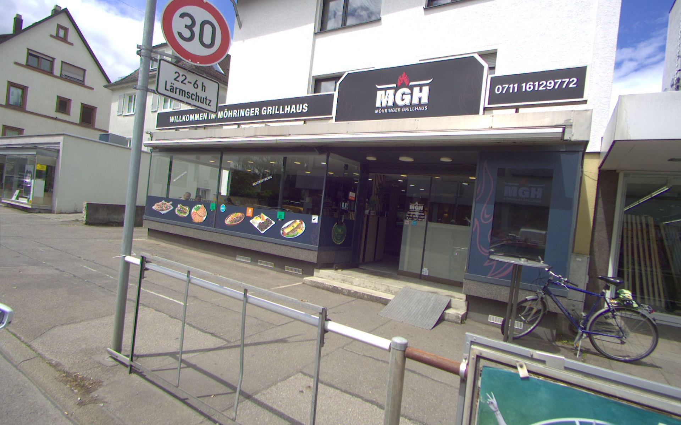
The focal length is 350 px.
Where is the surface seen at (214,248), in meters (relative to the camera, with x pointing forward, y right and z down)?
(8.97, -3.27, 0.64)

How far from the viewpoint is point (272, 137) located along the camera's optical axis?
783 cm

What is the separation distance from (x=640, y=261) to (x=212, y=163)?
1196 cm

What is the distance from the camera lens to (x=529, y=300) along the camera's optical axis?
465 centimetres

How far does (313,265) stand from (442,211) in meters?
9.76

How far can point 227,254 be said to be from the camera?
8.67 metres

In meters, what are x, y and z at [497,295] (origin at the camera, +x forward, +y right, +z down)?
(5.28, 2.35, 1.07)

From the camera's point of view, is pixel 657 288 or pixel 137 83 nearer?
pixel 137 83

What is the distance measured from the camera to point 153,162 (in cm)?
1683

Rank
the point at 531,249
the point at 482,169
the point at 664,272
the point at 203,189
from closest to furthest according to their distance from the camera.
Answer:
the point at 531,249 → the point at 482,169 → the point at 664,272 → the point at 203,189

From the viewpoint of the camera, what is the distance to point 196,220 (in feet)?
30.3

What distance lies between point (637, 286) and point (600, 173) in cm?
244

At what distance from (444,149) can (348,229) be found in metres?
2.88

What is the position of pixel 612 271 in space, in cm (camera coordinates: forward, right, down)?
(704, 544, 96)

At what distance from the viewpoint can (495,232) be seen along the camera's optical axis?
544 centimetres

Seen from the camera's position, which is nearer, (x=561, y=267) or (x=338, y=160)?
(x=561, y=267)

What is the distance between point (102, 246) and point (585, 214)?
11.0 m

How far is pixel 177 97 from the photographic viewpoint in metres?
3.16

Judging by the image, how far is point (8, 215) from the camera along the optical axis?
1254cm

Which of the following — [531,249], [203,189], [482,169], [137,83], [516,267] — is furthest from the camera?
[203,189]

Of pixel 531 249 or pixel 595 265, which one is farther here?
pixel 595 265

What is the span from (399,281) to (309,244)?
1.97m

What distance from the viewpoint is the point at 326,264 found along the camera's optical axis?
738 centimetres
